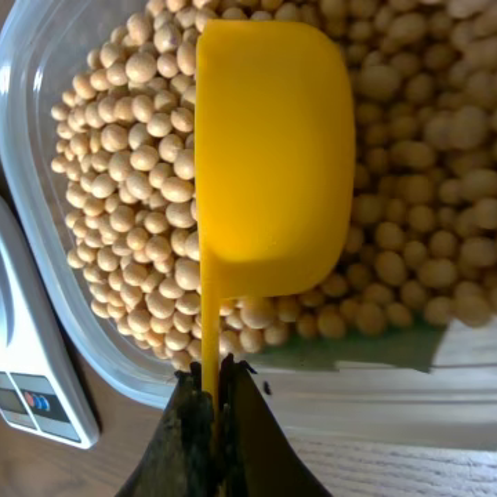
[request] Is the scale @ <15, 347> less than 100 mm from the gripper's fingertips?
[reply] no
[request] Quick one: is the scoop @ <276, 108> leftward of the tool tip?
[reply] no
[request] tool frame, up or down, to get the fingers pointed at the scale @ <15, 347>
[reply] down
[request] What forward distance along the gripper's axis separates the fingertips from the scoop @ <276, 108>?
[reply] 1.8 cm
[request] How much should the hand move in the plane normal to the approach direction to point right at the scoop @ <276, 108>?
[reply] right: 1.4 cm / up: 5.9 cm
